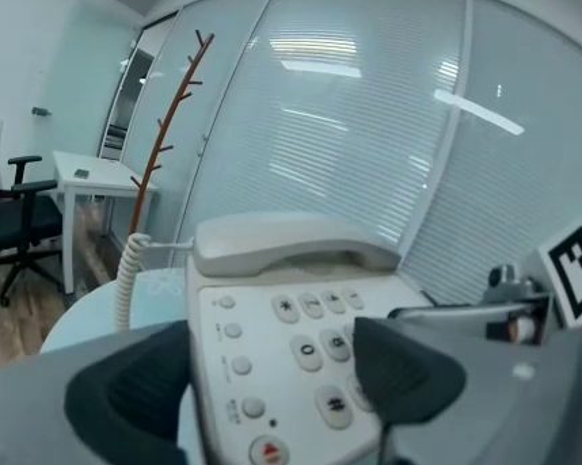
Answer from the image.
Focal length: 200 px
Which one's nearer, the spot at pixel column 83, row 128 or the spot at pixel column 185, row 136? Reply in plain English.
In this photo, of the spot at pixel column 83, row 128 and the spot at pixel column 185, row 136, the one closer to the camera is the spot at pixel column 185, row 136.
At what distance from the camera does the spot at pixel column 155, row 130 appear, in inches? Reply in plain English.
The spot at pixel column 155, row 130 appears at a camera distance of 46.3 inches.
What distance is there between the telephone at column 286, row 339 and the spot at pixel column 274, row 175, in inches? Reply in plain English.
The segment joining the telephone at column 286, row 339 and the spot at pixel column 274, row 175 has a length of 33.1 inches.
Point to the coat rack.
column 162, row 133
